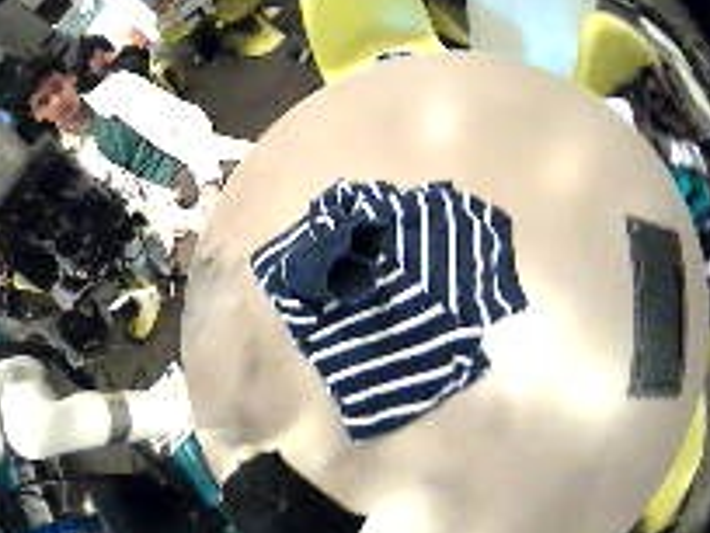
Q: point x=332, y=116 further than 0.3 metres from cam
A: Yep
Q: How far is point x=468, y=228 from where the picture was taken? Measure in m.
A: Roughly 0.275 metres
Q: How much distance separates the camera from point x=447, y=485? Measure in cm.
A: Roughly 23.5 centimetres
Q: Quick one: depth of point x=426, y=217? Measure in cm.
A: Roughly 28.5 centimetres
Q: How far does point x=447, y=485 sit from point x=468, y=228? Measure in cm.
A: Roughly 28.1 centimetres
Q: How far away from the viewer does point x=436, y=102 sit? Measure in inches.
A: Roughly 15.6 inches
